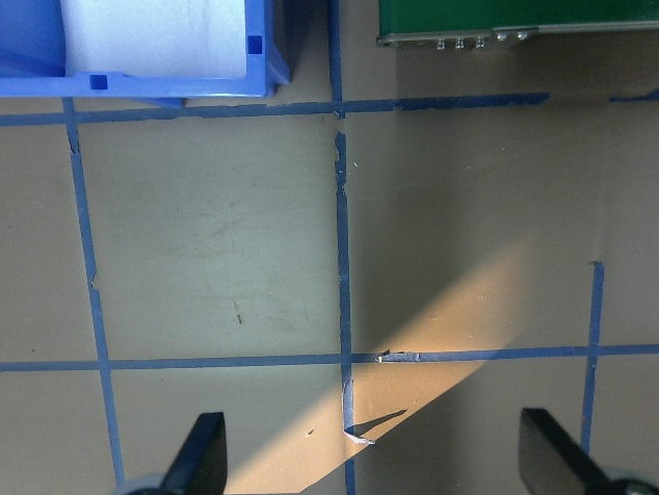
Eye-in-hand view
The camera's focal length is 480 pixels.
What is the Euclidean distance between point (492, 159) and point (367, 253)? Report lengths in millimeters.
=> 141 millimeters
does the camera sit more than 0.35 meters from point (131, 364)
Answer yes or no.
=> yes
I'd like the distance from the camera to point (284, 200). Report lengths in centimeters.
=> 44.5 centimeters
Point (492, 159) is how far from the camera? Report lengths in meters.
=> 0.434 meters
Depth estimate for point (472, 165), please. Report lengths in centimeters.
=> 43.5 centimeters
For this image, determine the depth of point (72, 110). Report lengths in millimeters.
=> 431 millimeters
